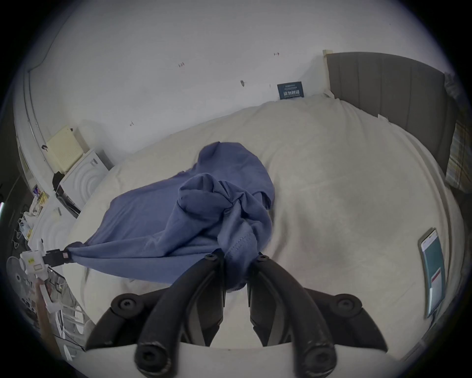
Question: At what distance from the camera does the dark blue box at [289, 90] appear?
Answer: 74.5 centimeters

